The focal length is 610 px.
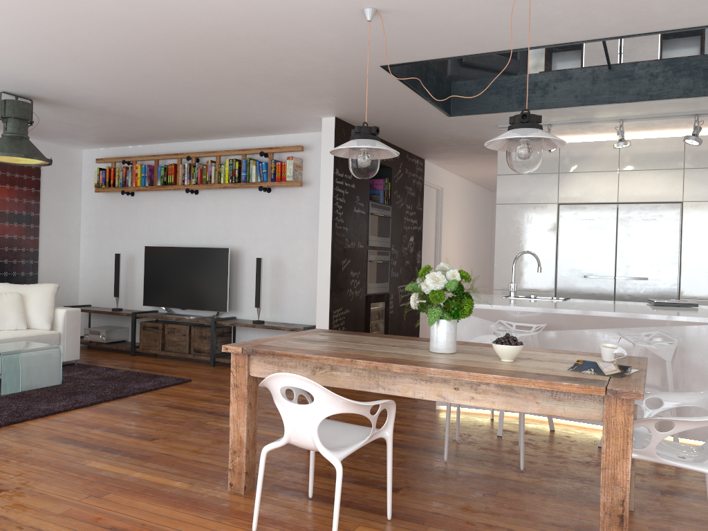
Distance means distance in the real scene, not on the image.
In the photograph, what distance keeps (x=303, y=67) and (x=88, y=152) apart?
4761 millimetres

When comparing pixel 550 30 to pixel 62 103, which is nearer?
pixel 550 30

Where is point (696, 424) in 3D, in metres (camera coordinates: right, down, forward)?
(1.37, 0.63, 2.45)

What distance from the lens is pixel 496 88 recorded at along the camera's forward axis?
5332 mm

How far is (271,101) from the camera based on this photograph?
5232 millimetres

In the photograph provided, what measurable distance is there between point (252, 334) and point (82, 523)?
4109 mm

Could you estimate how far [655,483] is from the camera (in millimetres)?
3368

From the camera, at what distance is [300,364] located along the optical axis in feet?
9.54

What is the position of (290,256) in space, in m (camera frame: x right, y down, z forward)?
(-0.68, -0.10, 6.55)

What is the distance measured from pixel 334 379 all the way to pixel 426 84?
296 centimetres

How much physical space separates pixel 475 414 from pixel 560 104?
2634 mm

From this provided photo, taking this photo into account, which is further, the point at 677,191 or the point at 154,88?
the point at 677,191

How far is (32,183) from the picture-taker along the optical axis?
24.0 ft

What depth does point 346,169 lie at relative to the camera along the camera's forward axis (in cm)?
592

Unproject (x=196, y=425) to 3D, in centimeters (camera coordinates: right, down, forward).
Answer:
(-109, 111, 424)

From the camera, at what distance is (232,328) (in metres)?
6.87

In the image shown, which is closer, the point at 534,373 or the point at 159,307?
the point at 534,373

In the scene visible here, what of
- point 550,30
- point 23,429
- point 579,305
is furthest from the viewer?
point 579,305

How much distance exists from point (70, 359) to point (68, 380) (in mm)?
773

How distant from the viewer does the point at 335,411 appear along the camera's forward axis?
8.13 feet

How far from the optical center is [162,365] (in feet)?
21.4

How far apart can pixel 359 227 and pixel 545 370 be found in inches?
150

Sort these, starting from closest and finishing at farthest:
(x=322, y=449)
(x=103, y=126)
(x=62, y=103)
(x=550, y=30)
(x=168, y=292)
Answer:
1. (x=322, y=449)
2. (x=550, y=30)
3. (x=62, y=103)
4. (x=103, y=126)
5. (x=168, y=292)
